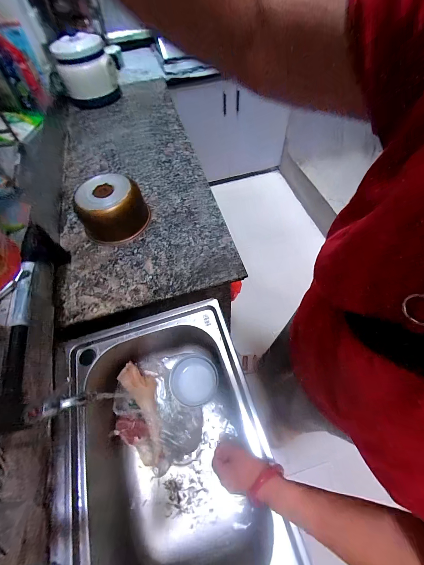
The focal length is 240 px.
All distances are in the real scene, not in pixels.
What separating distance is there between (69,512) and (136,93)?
64.35 inches

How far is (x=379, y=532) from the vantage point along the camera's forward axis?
27.5cm

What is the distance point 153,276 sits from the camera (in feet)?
2.06

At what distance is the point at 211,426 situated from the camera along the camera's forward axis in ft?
2.02

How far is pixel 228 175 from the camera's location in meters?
2.01

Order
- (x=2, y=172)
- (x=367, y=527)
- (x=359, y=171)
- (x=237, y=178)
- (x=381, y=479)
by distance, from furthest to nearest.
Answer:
(x=237, y=178), (x=359, y=171), (x=2, y=172), (x=367, y=527), (x=381, y=479)

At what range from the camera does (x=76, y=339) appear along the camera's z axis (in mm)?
562

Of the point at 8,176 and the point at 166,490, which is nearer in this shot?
the point at 166,490

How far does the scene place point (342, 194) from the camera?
1405mm

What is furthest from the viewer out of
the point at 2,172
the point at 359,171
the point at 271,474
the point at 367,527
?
the point at 359,171

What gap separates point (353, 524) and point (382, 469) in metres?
0.14

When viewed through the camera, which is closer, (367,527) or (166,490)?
(367,527)

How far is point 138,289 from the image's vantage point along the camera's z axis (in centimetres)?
61.0

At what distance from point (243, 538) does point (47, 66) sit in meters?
1.72

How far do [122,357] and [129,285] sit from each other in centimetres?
18.9

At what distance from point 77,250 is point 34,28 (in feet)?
3.52

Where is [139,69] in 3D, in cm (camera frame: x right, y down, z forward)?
(-43.6, -127.6, 142.6)

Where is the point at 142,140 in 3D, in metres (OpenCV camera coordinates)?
(-0.281, -0.575, 0.962)

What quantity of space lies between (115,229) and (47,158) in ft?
1.33

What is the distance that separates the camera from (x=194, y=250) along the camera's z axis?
2.185ft

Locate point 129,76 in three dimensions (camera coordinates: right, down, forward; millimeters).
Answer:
(-522, -1297, 1497)

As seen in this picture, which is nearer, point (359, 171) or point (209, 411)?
point (209, 411)

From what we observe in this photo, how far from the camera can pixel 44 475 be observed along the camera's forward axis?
42.5cm
